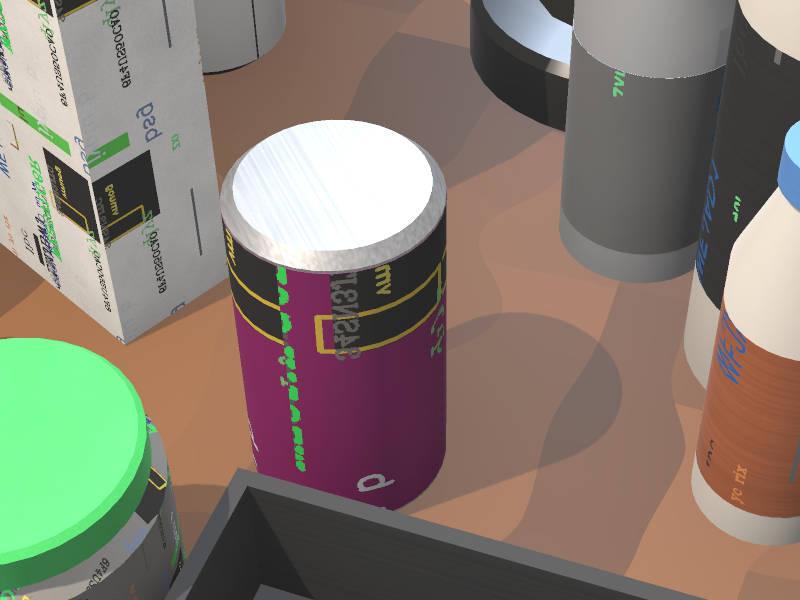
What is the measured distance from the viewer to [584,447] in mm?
542

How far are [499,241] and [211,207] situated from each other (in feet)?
0.379

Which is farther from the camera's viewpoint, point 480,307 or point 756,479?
point 480,307

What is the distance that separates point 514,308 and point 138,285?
0.139 m

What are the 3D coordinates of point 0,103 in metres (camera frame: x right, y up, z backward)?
(-0.138, 0.068, -0.546)

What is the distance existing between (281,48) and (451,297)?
0.577 feet

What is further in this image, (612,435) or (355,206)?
(612,435)

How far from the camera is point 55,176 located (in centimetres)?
54.4

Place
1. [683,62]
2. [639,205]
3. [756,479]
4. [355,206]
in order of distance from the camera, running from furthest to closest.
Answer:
1. [639,205]
2. [683,62]
3. [756,479]
4. [355,206]

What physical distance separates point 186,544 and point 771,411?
19.2 centimetres

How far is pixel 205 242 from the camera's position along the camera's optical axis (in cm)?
58.4

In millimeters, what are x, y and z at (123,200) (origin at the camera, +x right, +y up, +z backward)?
(-95, 34, -540)

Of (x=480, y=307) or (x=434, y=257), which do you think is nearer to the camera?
(x=434, y=257)

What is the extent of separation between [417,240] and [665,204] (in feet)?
0.516

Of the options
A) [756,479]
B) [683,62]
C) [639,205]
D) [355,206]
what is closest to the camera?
[355,206]

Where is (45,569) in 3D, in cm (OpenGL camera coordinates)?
(-9.1, -6.9, -40.5)

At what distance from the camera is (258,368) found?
0.480 m

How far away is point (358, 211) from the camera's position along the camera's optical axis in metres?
0.447

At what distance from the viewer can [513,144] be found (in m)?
0.658

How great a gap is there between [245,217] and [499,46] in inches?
9.45

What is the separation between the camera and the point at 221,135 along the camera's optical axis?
2.186 ft

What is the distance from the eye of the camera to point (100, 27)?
0.493 m

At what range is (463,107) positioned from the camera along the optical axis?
67.7 centimetres
